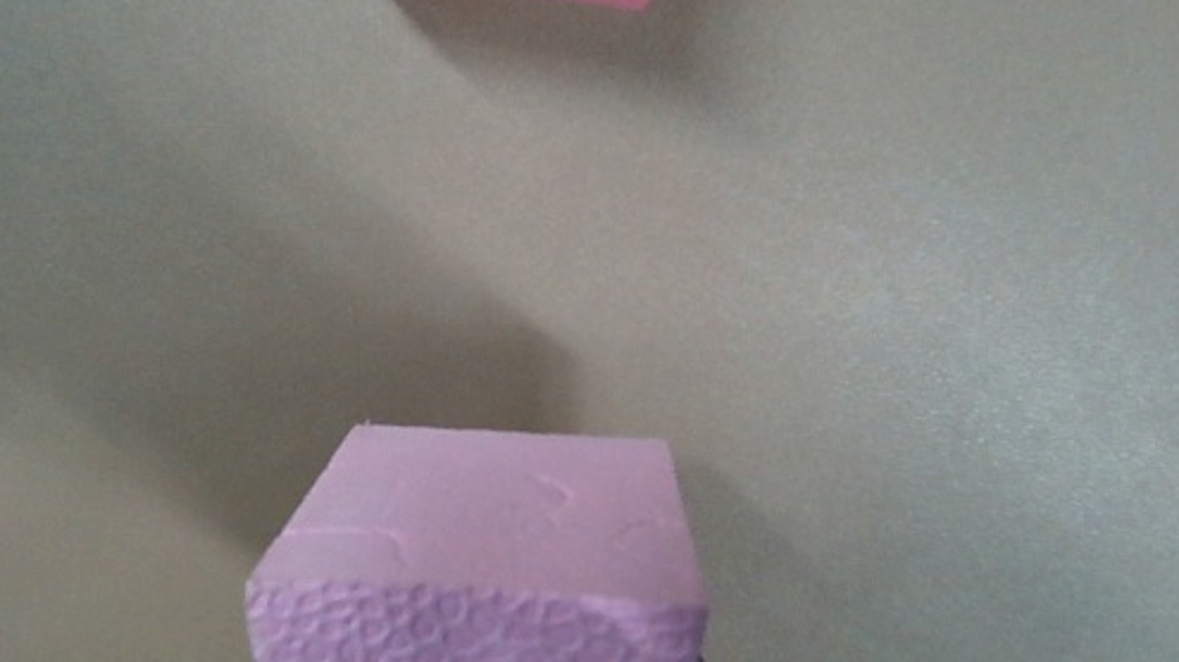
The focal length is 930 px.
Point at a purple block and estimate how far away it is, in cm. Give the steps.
Position in the image: (479, 598)
Edges: (256, 660), (696, 660)
Apparent span = 696 - 256 = 440 px
Real span: about 5.8 cm
Distance from the camera = focal length * real span / apparent span = 930 * 5.8 / 440 = 12.3 cm
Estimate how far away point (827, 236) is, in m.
0.20
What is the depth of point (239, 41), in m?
0.20
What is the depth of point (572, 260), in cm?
20.5
